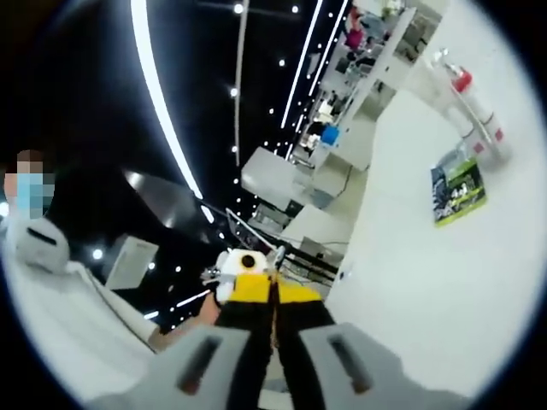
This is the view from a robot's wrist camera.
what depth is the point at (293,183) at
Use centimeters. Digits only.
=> 438.3
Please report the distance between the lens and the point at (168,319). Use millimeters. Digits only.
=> 3549
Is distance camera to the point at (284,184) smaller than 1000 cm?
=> Yes
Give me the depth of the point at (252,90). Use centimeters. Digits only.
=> 328.7
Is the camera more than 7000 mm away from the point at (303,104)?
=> No
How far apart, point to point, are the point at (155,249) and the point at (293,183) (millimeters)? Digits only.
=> 3387
